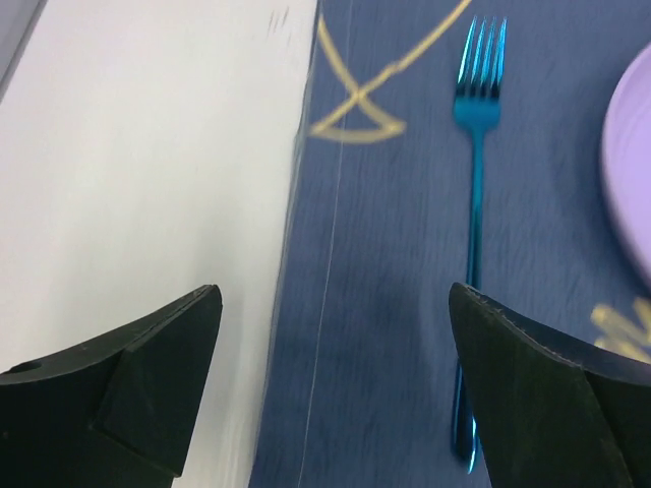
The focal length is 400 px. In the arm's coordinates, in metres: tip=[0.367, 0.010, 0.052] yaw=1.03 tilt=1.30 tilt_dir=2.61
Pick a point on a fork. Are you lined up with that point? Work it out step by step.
Fork: at (478, 81)
Going straight down, the gripper lands at: (336, 316)
Error right in the picture: about 0.077 m
Error up in the picture: about 0.123 m
Picture right, in the arm's axes = (cos(yaw), sin(yaw)) = (cos(1.03), sin(1.03)) = (0.515, 0.857)
Picture up, in the arm's axes = (-sin(yaw), cos(yaw)) = (-0.857, 0.515)
Move = error right * picture right + error up * picture up = 0.077 * (0.515, 0.857) + 0.123 * (-0.857, 0.515) = (-0.066, 0.129) m
New position = tip + move = (0.367, 0.010) + (-0.066, 0.129) = (0.301, 0.139) m
Length of the move = sqrt((-0.066)^2 + 0.129^2) = 0.145 m
Lined up (within 0.02 m)? 0.145 >= 0.02, so no
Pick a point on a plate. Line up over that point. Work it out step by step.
Plate: at (627, 126)
Going straight down, the gripper lands at: (336, 316)
Error right in the picture: about 0.143 m
Error up in the picture: about 0.088 m
Picture right, in the arm's axes = (cos(yaw), sin(yaw)) = (cos(1.03), sin(1.03)) = (0.515, 0.857)
Picture up, in the arm's axes = (-sin(yaw), cos(yaw)) = (-0.857, 0.515)
Move = error right * picture right + error up * picture up = 0.143 * (0.515, 0.857) + 0.088 * (-0.857, 0.515) = (-0.002, 0.168) m
New position = tip + move = (0.367, 0.010) + (-0.002, 0.168) = (0.365, 0.178) m
Length of the move = sqrt((-0.002)^2 + 0.168^2) = 0.168 m
Lined up already (within 0.02 m)? 0.168 >= 0.02, so no
